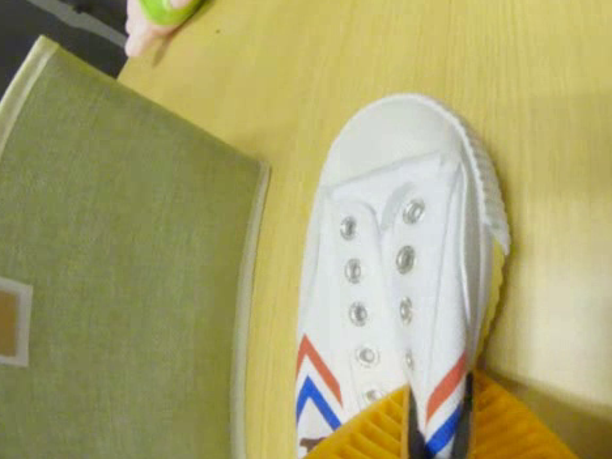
the wooden table near (x=581, y=30) z distance from camera - 0.162 m
the olive-green fabric storage box near (x=110, y=305) depth estimate - 0.196 m
closest between the spot at pixel (x=411, y=41) and the spot at pixel (x=508, y=182) - the spot at pixel (x=508, y=182)
distance camera to the spot at pixel (x=403, y=64) - 0.235 m
